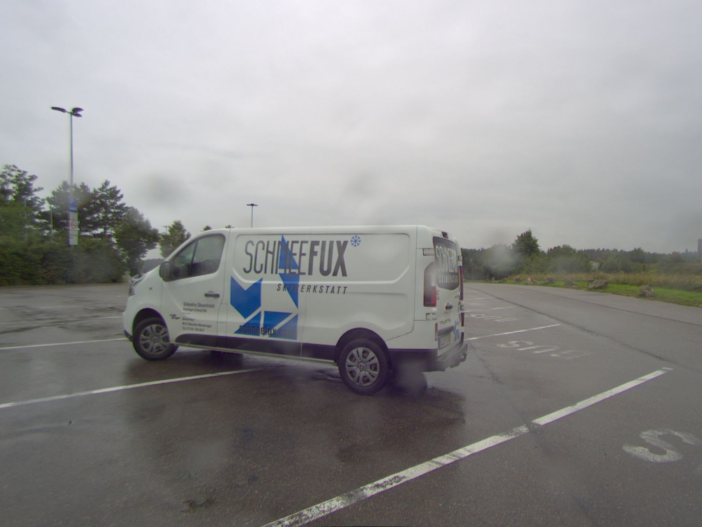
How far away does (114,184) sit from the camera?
2185 inches

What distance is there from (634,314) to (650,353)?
6.13m

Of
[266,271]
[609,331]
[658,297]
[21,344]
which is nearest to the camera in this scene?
[266,271]

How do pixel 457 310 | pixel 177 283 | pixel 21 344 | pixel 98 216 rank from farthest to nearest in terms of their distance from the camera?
pixel 98 216 > pixel 21 344 > pixel 177 283 > pixel 457 310

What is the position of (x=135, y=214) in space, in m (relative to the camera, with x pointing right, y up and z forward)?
(-16.38, 3.55, 33.73)

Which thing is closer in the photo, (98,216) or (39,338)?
(39,338)

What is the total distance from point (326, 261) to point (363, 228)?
60 centimetres

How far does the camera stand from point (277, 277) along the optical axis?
5593 mm

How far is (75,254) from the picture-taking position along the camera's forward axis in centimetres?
2743

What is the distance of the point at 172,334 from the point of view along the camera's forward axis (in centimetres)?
657

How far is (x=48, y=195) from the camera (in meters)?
53.5

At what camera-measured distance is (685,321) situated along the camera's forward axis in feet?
36.9

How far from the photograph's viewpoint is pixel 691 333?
9298mm

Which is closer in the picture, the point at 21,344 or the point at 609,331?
the point at 21,344

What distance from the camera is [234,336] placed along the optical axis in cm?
580

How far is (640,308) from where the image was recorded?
1457cm

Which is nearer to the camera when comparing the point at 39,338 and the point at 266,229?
the point at 266,229

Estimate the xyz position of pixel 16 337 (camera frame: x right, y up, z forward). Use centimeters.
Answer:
(-607, -129, 816)

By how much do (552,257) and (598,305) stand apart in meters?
61.8

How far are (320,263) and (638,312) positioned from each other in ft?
41.6

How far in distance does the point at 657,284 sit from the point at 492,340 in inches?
766

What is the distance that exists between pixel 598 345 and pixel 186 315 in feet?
24.2

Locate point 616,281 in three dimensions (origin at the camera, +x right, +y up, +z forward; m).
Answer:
(16.84, -1.09, 26.58)
